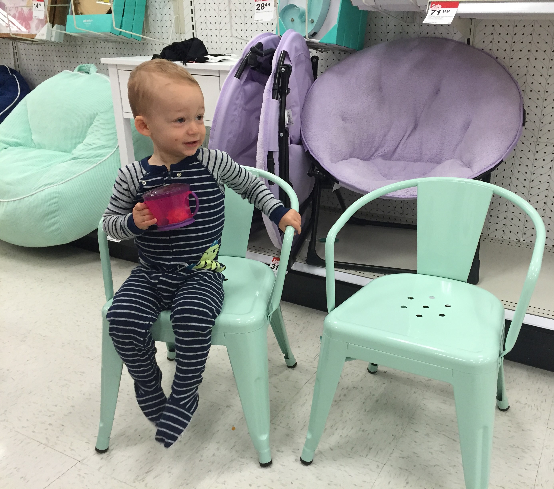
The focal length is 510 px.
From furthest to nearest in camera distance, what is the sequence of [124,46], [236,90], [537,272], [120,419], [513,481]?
[124,46] > [236,90] > [120,419] > [513,481] > [537,272]

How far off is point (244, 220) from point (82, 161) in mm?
1275

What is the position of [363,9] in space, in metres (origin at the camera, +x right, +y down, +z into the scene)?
(0.32, -0.86, 1.86)

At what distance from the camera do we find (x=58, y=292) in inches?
84.7

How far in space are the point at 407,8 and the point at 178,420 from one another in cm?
155

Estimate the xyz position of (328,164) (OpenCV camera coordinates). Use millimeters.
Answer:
(189, -291, 1839)

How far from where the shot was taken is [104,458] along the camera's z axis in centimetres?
127

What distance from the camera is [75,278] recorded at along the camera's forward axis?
2287 millimetres

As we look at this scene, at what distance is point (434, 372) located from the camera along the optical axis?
102cm

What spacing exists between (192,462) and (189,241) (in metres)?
0.55

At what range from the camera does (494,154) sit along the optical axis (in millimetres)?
1706

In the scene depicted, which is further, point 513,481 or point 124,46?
point 124,46

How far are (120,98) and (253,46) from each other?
67cm

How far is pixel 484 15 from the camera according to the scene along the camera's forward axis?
5.07 ft

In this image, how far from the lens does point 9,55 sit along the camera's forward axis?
346 centimetres

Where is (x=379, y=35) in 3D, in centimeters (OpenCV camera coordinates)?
(45, -91, 221)

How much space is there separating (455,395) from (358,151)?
1.24m

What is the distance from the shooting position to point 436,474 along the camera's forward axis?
3.96 ft

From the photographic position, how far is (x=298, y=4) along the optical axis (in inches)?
78.8

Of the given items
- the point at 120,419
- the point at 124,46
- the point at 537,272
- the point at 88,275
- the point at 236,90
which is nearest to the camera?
the point at 537,272

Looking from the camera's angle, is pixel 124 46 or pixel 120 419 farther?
pixel 124 46

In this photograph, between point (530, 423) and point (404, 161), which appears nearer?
point (530, 423)

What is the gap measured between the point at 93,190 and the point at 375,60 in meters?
1.37
